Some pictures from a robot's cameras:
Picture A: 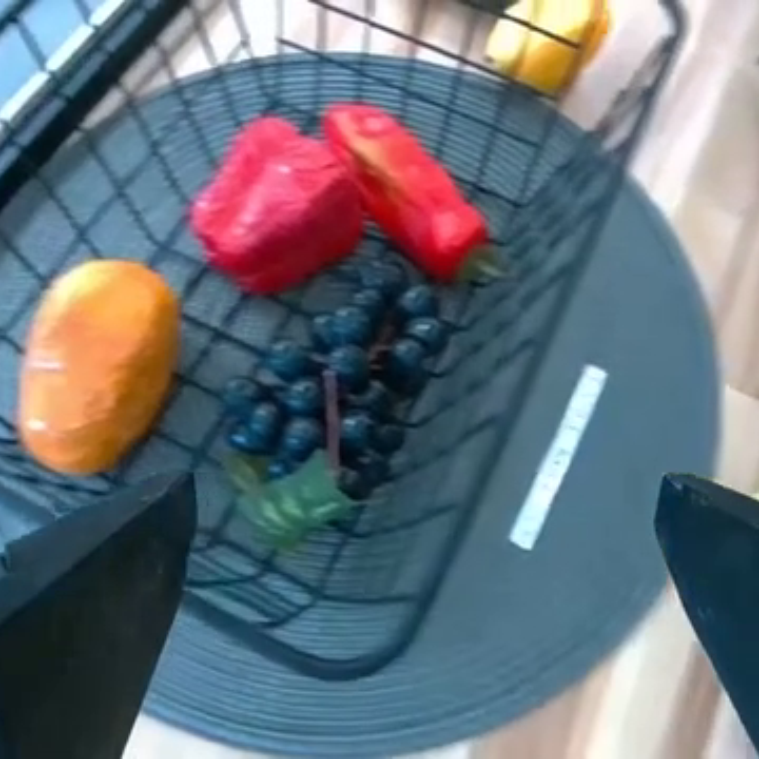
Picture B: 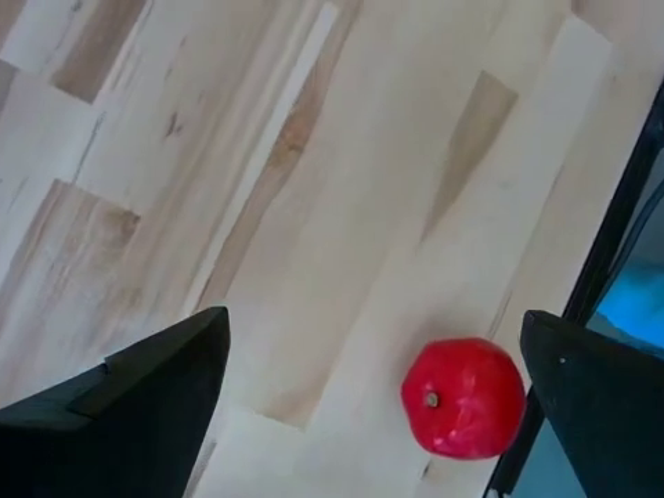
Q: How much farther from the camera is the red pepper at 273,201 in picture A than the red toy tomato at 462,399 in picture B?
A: 72 mm
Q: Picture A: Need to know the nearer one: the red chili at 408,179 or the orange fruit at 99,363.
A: The orange fruit
